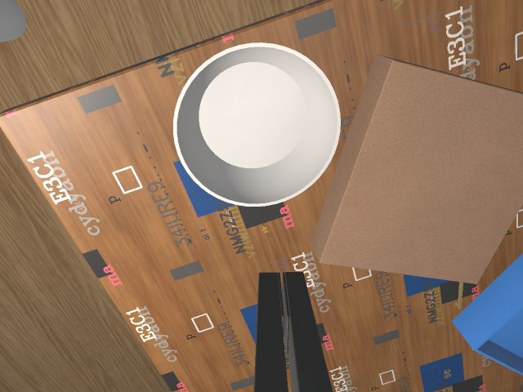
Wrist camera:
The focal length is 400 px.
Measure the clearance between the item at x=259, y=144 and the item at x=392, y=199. around 0.027 m
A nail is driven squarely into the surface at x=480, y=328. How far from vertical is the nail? around 90°
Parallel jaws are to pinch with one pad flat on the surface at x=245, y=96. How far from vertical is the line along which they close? around 0°
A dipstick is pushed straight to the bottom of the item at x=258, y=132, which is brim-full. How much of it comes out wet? around 0.043 m
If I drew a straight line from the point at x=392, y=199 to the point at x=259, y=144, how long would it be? around 0.137 m
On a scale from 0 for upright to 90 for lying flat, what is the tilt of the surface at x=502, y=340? around 90°
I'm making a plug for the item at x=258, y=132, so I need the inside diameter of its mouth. around 0.131 m
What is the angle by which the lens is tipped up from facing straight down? around 27°
